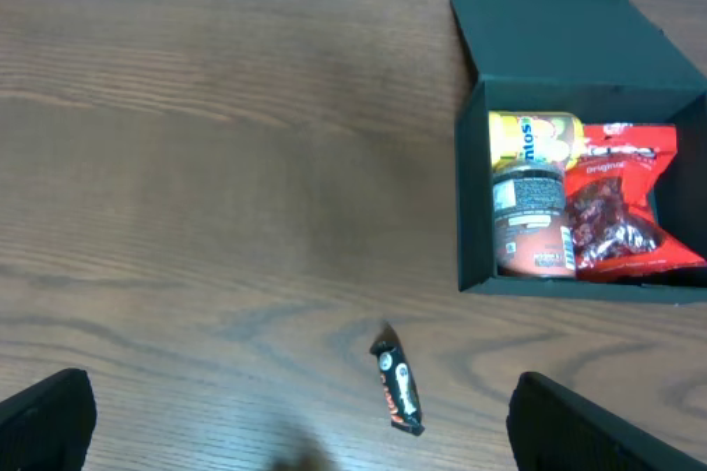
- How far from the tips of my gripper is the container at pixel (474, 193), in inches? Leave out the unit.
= 15
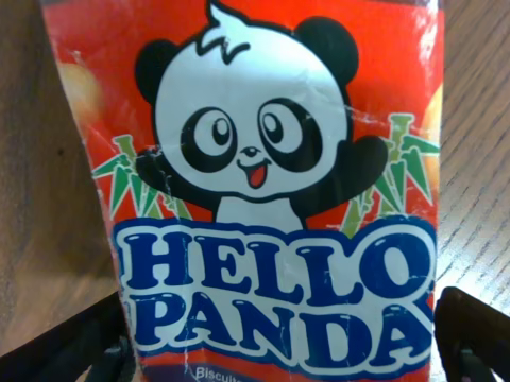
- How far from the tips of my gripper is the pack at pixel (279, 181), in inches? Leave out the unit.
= 2
